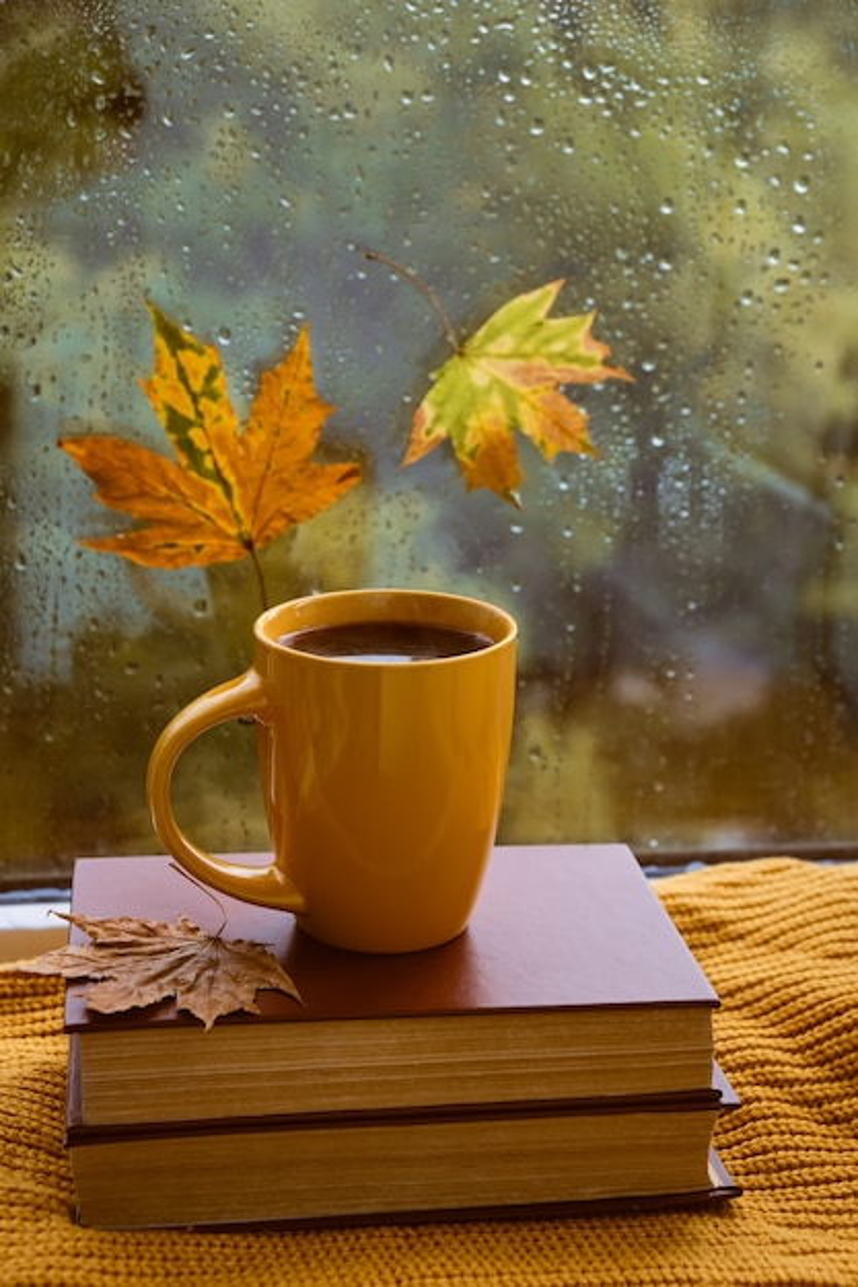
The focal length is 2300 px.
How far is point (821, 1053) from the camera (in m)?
0.805
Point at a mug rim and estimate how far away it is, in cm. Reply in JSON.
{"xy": [389, 595], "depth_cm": 76.4}
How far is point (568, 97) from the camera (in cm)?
91.0
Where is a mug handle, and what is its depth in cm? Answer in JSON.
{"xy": [163, 804], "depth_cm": 72.5}
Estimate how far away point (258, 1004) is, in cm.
69.8
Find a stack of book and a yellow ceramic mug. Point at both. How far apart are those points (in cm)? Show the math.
Stack of book: pixel (406, 1061), depth ~ 70.0 cm
Yellow ceramic mug: pixel (363, 763), depth ~ 70.1 cm
Difference across the image ~ 9.2 cm
Depth difference = 70.1 - 70.0 = 0.1 cm
Straight-line distance = sqrt(difference across the image**2 + depth difference**2) = sqrt(9.2**2 + 0.1**2) = 9.2 cm
